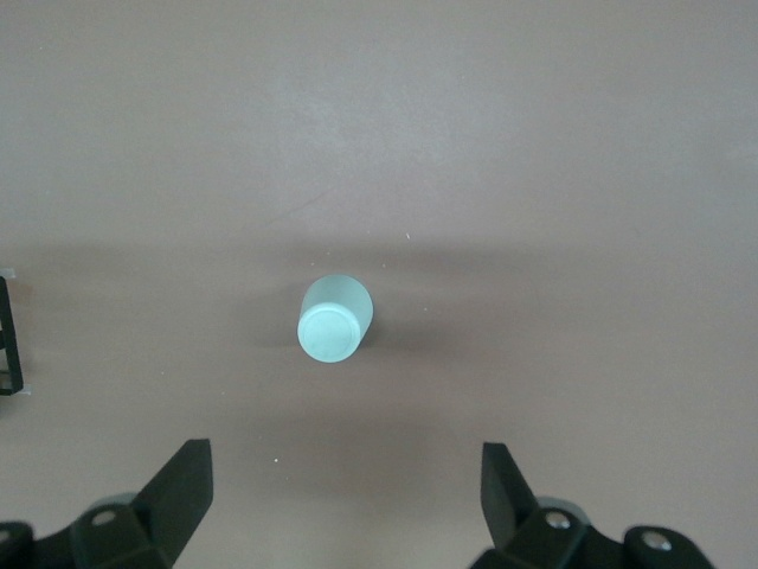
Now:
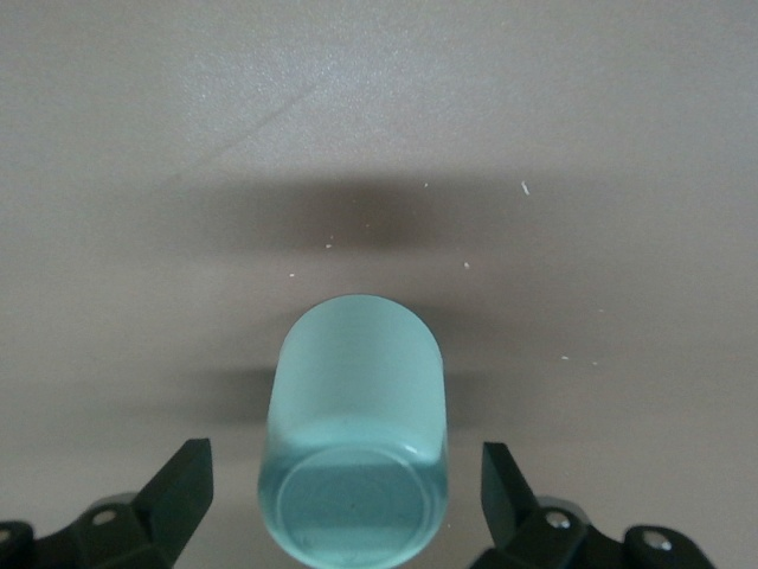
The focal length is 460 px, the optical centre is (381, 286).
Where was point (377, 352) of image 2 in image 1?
[343, 291]
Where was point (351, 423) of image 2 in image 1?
[330, 304]
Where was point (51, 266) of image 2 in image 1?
[216, 253]
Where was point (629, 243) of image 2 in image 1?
[451, 261]
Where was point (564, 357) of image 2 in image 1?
[425, 308]
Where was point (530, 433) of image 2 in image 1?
[411, 343]
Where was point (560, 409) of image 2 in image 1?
[424, 333]
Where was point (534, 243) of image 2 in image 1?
[412, 258]
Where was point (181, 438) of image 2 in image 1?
[257, 333]
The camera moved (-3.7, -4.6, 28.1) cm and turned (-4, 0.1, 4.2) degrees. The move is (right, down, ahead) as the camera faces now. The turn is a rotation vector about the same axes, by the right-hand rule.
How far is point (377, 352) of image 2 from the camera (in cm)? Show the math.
Match in image 1: (343, 291)
Lens distortion: small
Without the rotation = (343, 291) rotated by (4, -0.1, -4.2) degrees = (341, 262)
Shift in y = 262 - 352 = -90 px
Pixels from centre = 262 - 286 = -24 px
Depth = (focal length * move down - pixels from centre * move ahead) / shift = (460 * (-4.6) - (-24) * 28.1) / (-90) = (-2116 - (-674.4)) / (-90) = -1441.6 / (-90) = 16.0 cm
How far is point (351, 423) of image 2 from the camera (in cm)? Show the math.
Match in image 1: (330, 304)
Lens distortion: small
Without the rotation = (330, 304) rotated by (4, -0.1, -4.2) degrees = (329, 276)
Shift in y = 276 - 423 = -147 px
Pixels from centre = 276 - 286 = -10 px
Depth = (focal length * move down - pixels from centre * move ahead) / shift = (460 * (-4.6) - (-10) * 28.1) / (-147) = (-2116 - (-281)) / (-147) = -1835 / (-147) = 12.5 cm
